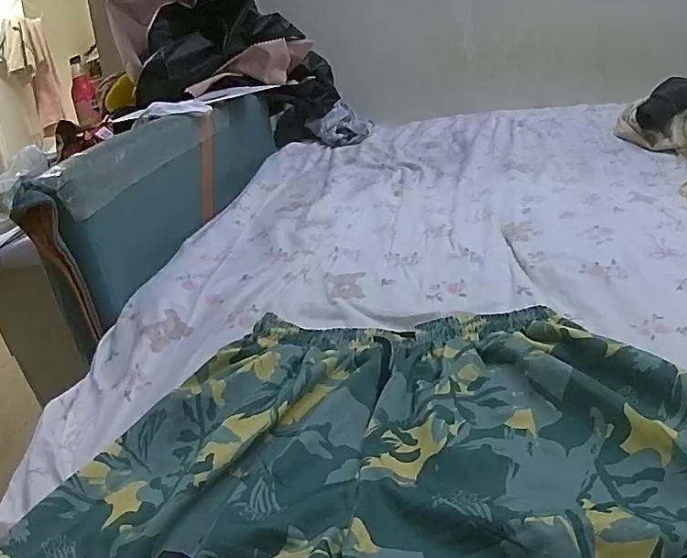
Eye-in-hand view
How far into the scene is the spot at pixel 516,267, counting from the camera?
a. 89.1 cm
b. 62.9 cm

b

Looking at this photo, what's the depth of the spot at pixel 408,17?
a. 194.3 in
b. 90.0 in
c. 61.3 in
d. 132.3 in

c

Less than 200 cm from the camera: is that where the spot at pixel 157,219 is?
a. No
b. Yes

b

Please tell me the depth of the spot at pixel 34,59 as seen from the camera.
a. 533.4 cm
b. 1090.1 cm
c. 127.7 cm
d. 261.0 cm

d

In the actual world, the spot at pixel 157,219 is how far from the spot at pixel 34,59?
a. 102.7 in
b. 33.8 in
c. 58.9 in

a

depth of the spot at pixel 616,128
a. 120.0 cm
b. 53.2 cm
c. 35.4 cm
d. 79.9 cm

a

